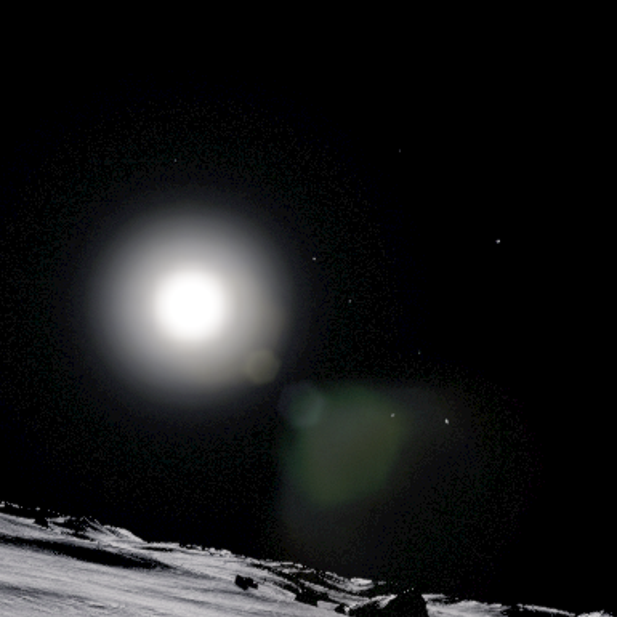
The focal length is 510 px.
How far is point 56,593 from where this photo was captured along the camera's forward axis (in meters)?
26.3

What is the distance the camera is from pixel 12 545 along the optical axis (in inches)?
2284

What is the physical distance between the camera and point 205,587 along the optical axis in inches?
2227

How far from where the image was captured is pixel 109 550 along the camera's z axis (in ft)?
217

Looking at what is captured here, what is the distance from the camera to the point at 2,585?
24960 millimetres

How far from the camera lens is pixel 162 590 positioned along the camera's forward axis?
4281cm

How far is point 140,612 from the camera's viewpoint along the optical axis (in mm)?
25762

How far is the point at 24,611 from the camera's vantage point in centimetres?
1915

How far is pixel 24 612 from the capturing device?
1881 centimetres
